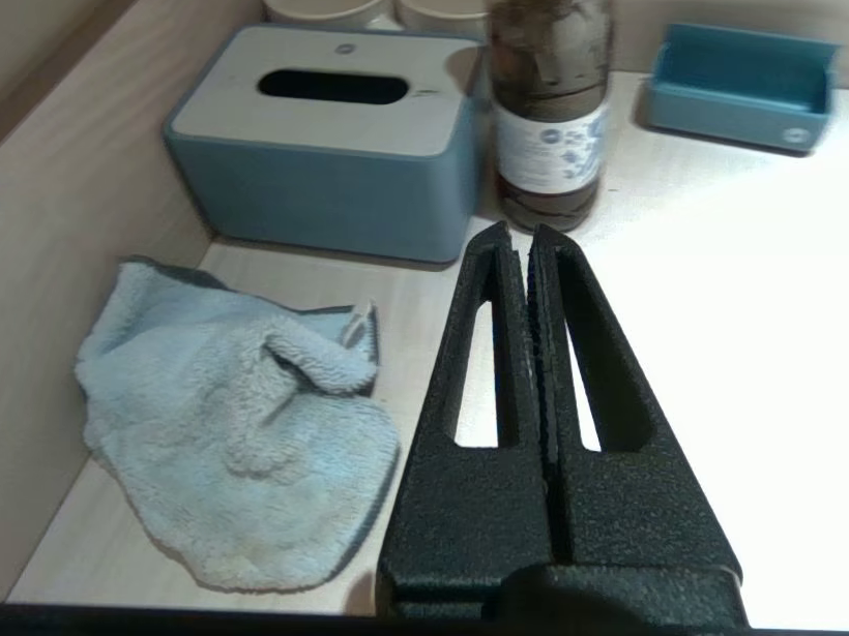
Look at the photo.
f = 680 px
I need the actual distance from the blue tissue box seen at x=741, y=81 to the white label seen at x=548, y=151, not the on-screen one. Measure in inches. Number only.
7.3

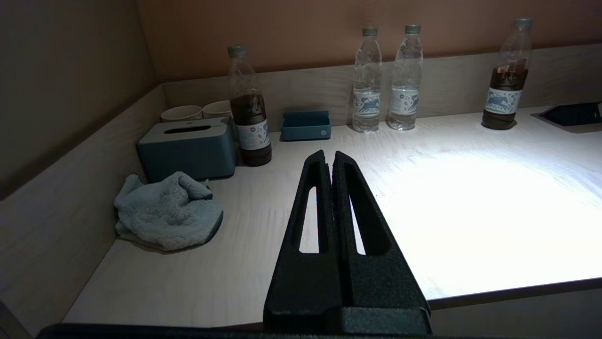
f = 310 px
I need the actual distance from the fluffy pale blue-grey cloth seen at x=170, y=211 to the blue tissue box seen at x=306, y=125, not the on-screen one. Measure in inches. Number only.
15.2

